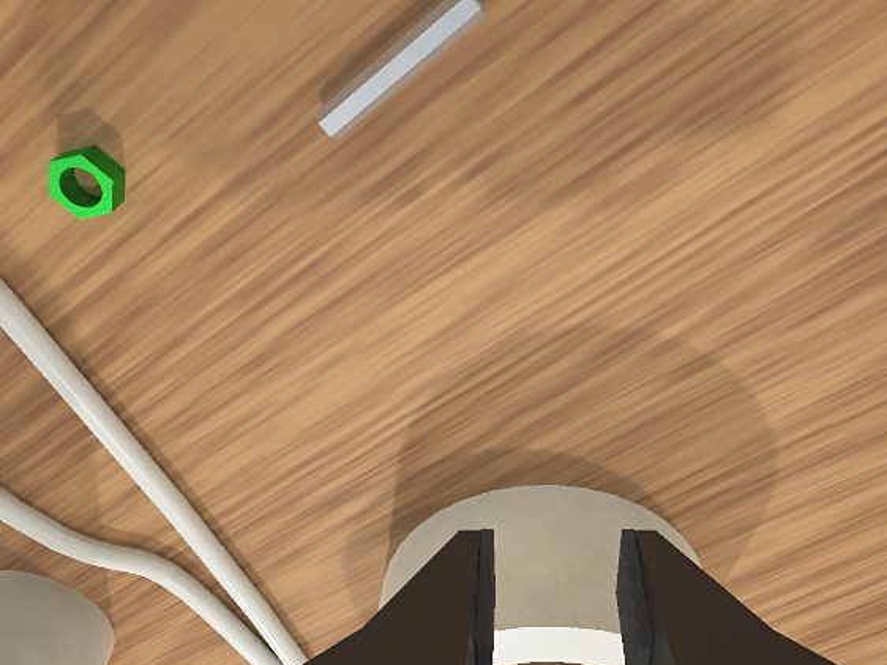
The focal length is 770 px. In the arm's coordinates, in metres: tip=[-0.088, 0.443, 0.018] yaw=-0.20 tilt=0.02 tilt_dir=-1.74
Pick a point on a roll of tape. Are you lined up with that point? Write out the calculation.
Roll of tape: pixel (550, 615)
Spot straight below the gripper: (542, 288)
Offset right in the image ≈ 0.001 m
Offset up in the image ≈ -0.062 m
Image right, in the arm's axes = (cos(yaw), sin(yaw)) = (cos(-0.20), sin(-0.20)) = (0.980, -0.199)
Image up, in the arm's axes = (-sin(yaw), cos(yaw)) = (0.199, 0.980)
Move = offset right × image right + offset up × image up = 0.001 × (0.980, -0.199) + (-0.062) × (0.199, 0.980) = (-0.011, -0.061) m
New position = tip + move = (-0.088, 0.443) + (-0.011, -0.061) = (-0.099, 0.382) m
Length of the move = √((-0.011)² + (-0.061)²) = 0.062 m
Lined up (within 0.02 m)? 0.062 ≥ 0.02, so no
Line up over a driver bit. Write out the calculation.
Driver bit: pixel (398, 65)
Spot straight below the gripper: (542, 288)
Offset right in the image ≈ -0.029 m
Offset up in the image ≈ 0.051 m
Image right, in the arm's axes = (cos(yaw), sin(yaw)) = (cos(-0.20), sin(-0.20)) = (0.980, -0.199)
Image up, in the arm's axes = (-sin(yaw), cos(yaw)) = (0.199, 0.980)
Move = offset right × image right + offset up × image up = -0.029 × (0.980, -0.199) + 0.051 × (0.199, 0.980) = (-0.018, 0.056) m
New position = tip + move = (-0.088, 0.443) + (-0.018, 0.056) = (-0.106, 0.499) m
Length of the move = √((-0.018)² + 0.056²) = 0.059 m
Lined up before the move (within 0.02 m)? 0.059 ≥ 0.02, so no
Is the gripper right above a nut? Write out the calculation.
Nut: pixel (74, 193)
Spot straight below the gripper: (542, 288)
Offset right in the image ≈ -0.102 m
Offset up in the image ≈ 0.025 m
Image right, in the arm's axes = (cos(yaw), sin(yaw)) = (cos(-0.20), sin(-0.20)) = (0.980, -0.199)
Image up, in the arm's axes = (-sin(yaw), cos(yaw)) = (0.199, 0.980)
Move = offset right × image right + offset up × image up = -0.102 × (0.980, -0.199) + 0.025 × (0.199, 0.980) = (-0.095, 0.045) m
New position = tip + move = (-0.088, 0.443) + (-0.095, 0.045) = (-0.183, 0.488) m
Length of the move = √((-0.095)² + 0.045²) = 0.105 m
Lined up (within 0.02 m)? 0.105 ≥ 0.02, so no
